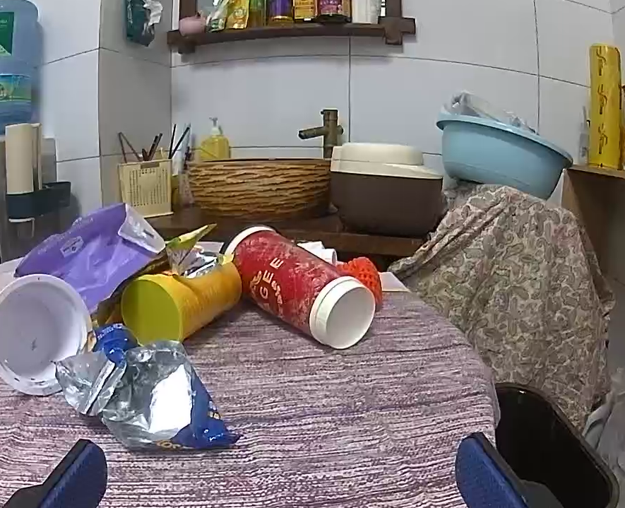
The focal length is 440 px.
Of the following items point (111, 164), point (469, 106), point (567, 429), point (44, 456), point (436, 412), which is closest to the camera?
point (44, 456)

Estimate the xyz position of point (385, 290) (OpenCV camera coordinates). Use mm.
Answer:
(94, 45, 552)

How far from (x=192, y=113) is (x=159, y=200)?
0.396m

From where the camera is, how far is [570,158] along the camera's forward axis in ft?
2.868

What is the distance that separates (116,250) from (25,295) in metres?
0.163

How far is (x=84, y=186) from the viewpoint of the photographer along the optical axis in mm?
1044

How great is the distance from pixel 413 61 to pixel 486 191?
0.550 meters

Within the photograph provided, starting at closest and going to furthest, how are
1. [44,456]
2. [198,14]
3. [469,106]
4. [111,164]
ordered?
[44,456] < [469,106] < [111,164] < [198,14]

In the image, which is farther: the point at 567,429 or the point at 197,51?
the point at 197,51

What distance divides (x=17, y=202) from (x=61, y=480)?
1.008m

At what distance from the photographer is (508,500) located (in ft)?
0.248

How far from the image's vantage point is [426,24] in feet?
3.857

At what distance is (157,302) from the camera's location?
0.346 m

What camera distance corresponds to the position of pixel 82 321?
31.3cm

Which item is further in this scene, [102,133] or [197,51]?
[197,51]

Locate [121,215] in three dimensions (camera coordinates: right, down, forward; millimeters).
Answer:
(-206, -46, 439)

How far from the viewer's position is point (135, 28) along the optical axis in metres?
1.038

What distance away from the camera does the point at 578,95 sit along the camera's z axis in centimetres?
113.4

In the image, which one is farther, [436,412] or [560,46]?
[560,46]

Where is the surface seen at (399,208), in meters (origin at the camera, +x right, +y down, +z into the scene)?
(0.173, -0.092, 0.853)

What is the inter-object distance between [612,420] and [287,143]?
116.3cm

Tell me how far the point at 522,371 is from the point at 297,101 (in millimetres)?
990

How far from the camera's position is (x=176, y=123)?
1.371 m
